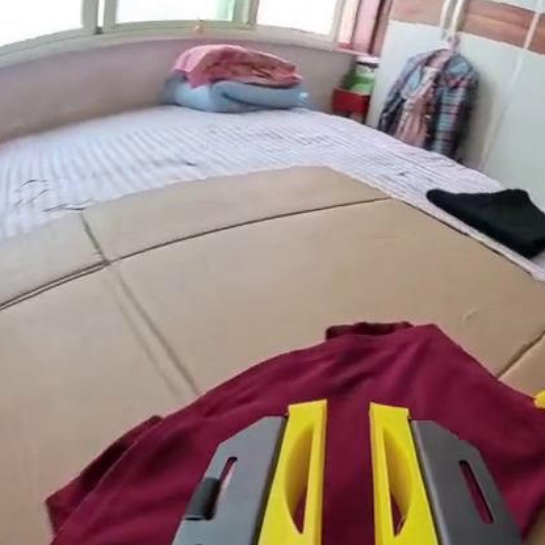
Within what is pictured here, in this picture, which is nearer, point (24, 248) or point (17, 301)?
point (17, 301)

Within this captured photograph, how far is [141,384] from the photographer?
49.1cm

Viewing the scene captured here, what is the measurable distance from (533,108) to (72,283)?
121.92 inches

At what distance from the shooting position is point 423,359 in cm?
50.7

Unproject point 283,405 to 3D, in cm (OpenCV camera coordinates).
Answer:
(1.1, 15.7, 42.8)

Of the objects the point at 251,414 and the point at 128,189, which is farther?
the point at 128,189

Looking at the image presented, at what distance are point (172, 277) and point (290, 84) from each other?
2.524 m

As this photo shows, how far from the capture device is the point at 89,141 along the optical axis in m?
1.953

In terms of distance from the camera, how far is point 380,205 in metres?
1.157

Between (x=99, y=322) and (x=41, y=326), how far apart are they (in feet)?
0.380

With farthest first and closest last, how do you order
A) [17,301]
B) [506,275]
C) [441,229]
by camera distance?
[441,229] → [506,275] → [17,301]

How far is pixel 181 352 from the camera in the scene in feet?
1.788

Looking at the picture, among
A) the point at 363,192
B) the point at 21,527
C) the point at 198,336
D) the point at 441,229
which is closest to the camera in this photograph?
the point at 21,527

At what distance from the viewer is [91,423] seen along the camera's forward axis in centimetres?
43.1

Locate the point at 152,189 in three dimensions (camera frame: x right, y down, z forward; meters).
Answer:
(-0.364, -0.267, 1.151)

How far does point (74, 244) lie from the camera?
2.811 feet

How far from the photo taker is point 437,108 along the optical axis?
279.9 cm

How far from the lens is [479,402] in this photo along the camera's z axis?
0.437 metres

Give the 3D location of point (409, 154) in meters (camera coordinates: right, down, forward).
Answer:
(0.710, -0.689, 1.982)

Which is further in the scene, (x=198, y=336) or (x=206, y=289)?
(x=206, y=289)

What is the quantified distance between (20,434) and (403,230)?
0.969 meters

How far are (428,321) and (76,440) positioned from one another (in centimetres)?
60.1

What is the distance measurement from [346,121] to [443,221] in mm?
1734
